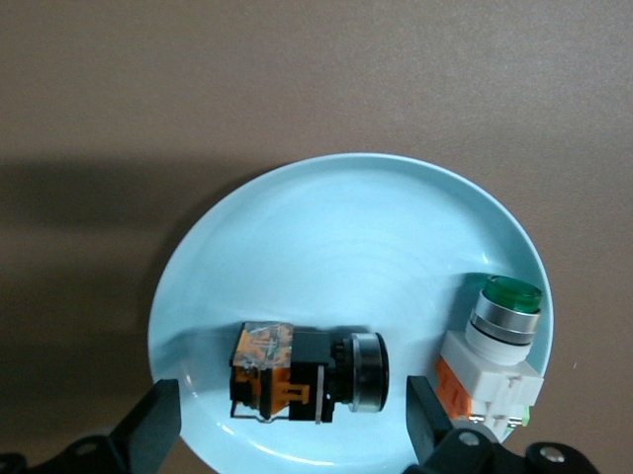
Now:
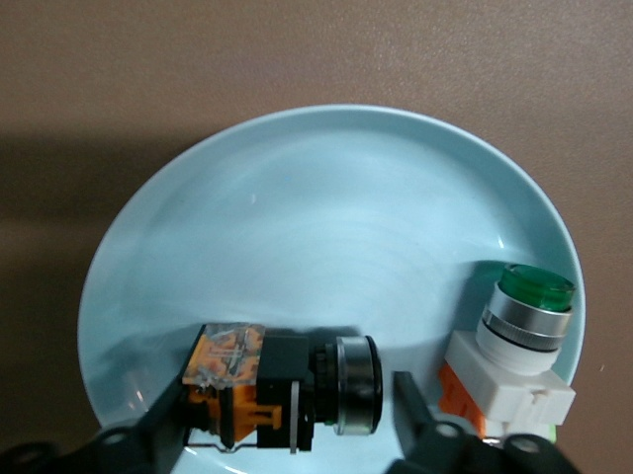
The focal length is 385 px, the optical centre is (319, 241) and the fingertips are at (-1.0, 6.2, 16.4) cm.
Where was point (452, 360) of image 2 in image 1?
[446, 355]
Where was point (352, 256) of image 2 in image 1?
[364, 268]
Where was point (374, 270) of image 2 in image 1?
[382, 279]
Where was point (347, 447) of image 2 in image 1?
[360, 421]
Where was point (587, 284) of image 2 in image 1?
[558, 293]
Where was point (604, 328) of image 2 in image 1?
[574, 330]
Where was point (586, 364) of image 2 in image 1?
[557, 360]
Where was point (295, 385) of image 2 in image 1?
[321, 368]
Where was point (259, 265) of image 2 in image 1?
[290, 274]
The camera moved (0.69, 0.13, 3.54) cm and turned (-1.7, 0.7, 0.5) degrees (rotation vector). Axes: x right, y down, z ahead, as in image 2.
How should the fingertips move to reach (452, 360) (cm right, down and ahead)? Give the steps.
Match in image 1: (446, 355)
Lens distortion: small
Corrected for the turn = (446, 355) rotated by (1.7, -0.7, -0.5) degrees = (441, 341)
Shift in y = 341 − 360 = -19 px
Pixels from centre = 341 − 241 = 100 px
Depth = (focal length × move down − pixels from centre × move ahead) / shift = (385 × 0.13 − 100 × 3.54) / (-19) = (50.05 − 354) / (-19) = -303.95 / (-19) = 16.0 cm
Right of the camera = (x − centre x) × depth / focal length = (452 − 319) × 16.0 / 385 = 5.5 cm
Down from the camera = (y − centre y) × depth / focal length = (360 − 241) × 16.0 / 385 = 4.9 cm
Offset = (right, down, depth) − fingertips = (5.5, 4.9, 16.0) − (-1.0, 6.2, 16.4) = (6.5, -1.3, -0.4) cm
Would closing now pinch that exact spot? no
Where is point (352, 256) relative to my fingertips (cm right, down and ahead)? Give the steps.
Match in image 1: (364, 268)
Lens distortion: small
Corrected for the turn = (364, 268) rotated by (1.7, -0.7, -0.5) degrees = (359, 256)
Shift in x = 359 − 352 = 7 px, too small to triangulate
Depth ≈ 14.6 cm
Right of the camera = (x − centre x) × depth / focal length = (352 − 319) × 14.6 / 385 = 1.3 cm
Down from the camera = (y − centre y) × depth / focal length = (256 − 241) × 14.6 / 385 = 0.6 cm
Offset = (right, down, depth) − fingertips = (1.3, 0.6, 14.6) − (-1.0, 6.2, 16.4) = (2.3, -5.6, -1.8) cm
Would closing now pinch that exact spot? no
